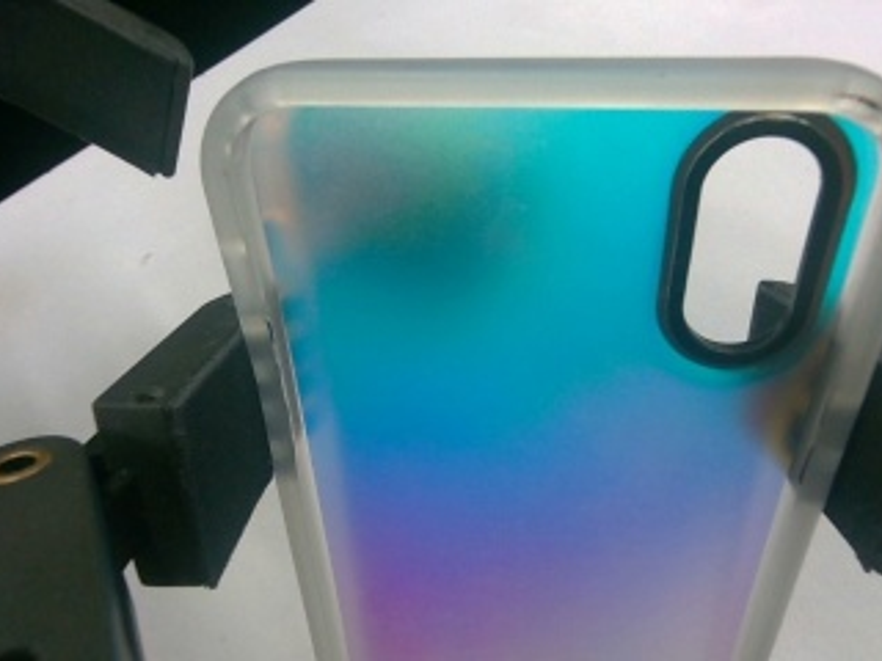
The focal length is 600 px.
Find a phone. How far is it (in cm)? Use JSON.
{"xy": [519, 331], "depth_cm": 7.7}
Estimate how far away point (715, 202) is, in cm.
26.1
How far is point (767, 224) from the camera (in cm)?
24.7
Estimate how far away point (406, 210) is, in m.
0.072
